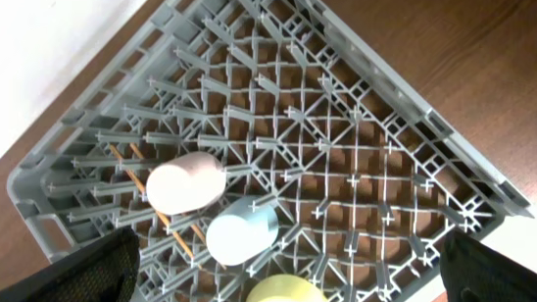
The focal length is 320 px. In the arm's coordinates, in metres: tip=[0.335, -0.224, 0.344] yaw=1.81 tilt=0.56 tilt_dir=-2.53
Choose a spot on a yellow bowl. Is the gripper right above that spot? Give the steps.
Yellow bowl: at (283, 291)
Where the gripper would land: (347, 178)
Error right in the image ≈ -0.070 m
Error up in the image ≈ -0.128 m
Image right, in the arm's axes = (cos(yaw), sin(yaw)) = (cos(1.81), sin(1.81)) = (-0.237, 0.972)
Image up, in the arm's axes = (-sin(yaw), cos(yaw)) = (-0.972, -0.237)
Move = error right * image right + error up * image up = -0.070 * (-0.237, 0.972) + (-0.128) * (-0.972, -0.237) = (0.141, -0.038) m
New position = tip + move = (0.335, -0.224) + (0.141, -0.038) = (0.476, -0.262) m
Distance to move = sqrt(0.141^2 + (-0.038)^2) = 0.146 m
Lined up (within 0.02 m)? 0.146 >= 0.02, so no
